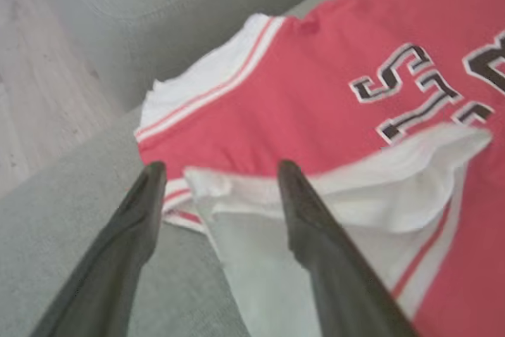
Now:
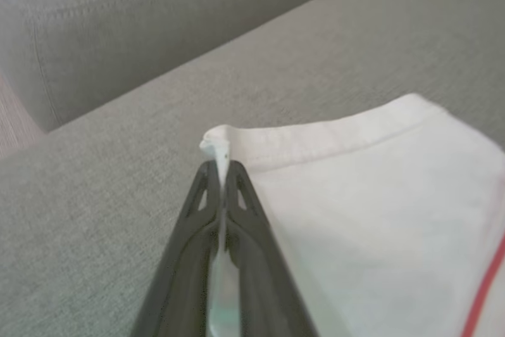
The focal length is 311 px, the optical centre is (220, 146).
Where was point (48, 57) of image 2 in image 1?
[137, 52]
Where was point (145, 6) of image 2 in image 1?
[206, 3]
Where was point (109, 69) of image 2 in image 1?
[181, 57]
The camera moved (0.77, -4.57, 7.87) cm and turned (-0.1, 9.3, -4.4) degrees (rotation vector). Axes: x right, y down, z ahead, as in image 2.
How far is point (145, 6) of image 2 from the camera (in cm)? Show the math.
In image 1: (206, 3)
Lens distortion: small
With the camera's turn undone = (206, 3) rotated by (0.1, -9.3, 4.4) degrees = (166, -3)
Disparity in x = 166 - 145 = 21 px
Pixels from centre = 166 - 220 = -54 px
Depth = (focal length * move right - pixels from centre * move ahead) / disparity = (311 * 0.77 - (-54) * 7.87) / 21 = (239.47 - (-424.98)) / 21 = 664.45 / 21 = 31.6 cm
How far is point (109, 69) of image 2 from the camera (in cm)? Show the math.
In image 1: (181, 57)
Lens distortion: small
With the camera's turn undone = (181, 57) rotated by (0.1, -9.3, 4.4) degrees = (136, 49)
Disparity in x = 136 - 109 = 27 px
Pixels from centre = 136 - 220 = -84 px
Depth = (focal length * move right - pixels from centre * move ahead) / disparity = (311 * 0.77 - (-84) * 7.87) / 27 = (239.47 - (-661.08)) / 27 = 900.55 / 27 = 33.4 cm
